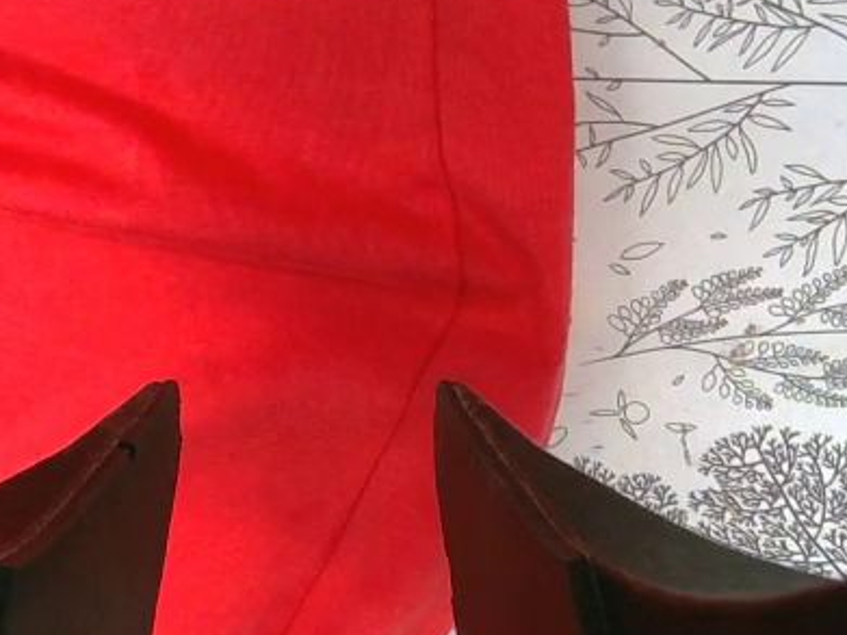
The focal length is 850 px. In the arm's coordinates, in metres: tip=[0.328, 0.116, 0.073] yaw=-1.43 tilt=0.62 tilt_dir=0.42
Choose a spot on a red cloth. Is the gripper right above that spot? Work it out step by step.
Red cloth: pixel (55, 85)
Spot straight below the gripper: (353, 308)
Gap right in the image ≈ -0.072 m
Gap up in the image ≈ 0.051 m
Image right, in the arm's axes = (cos(yaw), sin(yaw)) = (cos(-1.43), sin(-1.43)) = (0.140, -0.990)
Image up, in the arm's axes = (-sin(yaw), cos(yaw)) = (0.990, 0.140)
Move = gap right × image right + gap up × image up = -0.072 × (0.140, -0.990) + 0.051 × (0.990, 0.140) = (0.040, 0.078) m
Target = tip + move = (0.328, 0.116) + (0.040, 0.078) = (0.368, 0.194) m
Distance to move = √(0.040² + 0.078²) = 0.088 m
Lined up (within 0.02 m)? 0.088 ≥ 0.02, so no
